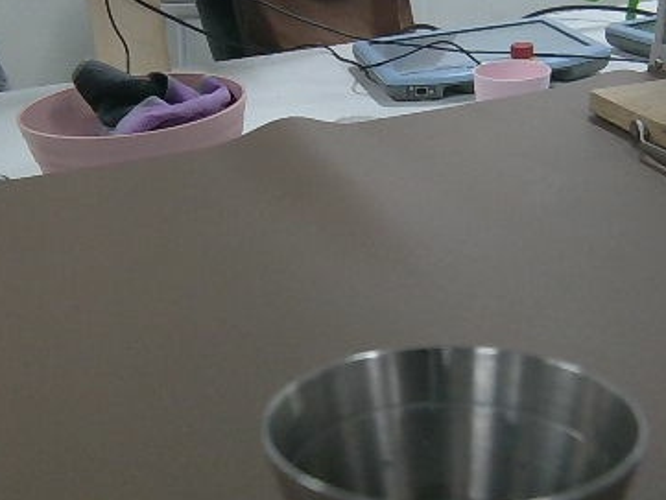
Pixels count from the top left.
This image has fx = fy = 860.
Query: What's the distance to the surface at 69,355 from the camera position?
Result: 38.2 centimeters.
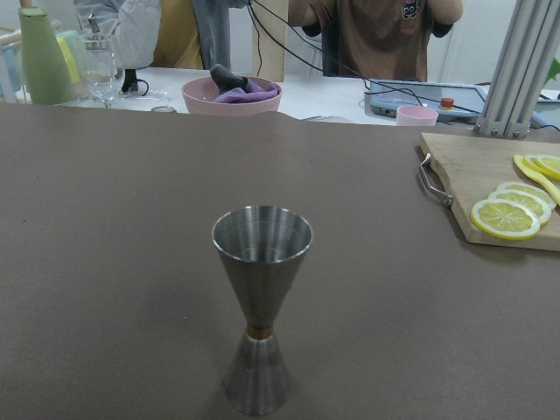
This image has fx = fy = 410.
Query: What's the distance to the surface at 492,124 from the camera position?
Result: 59.5 centimeters.
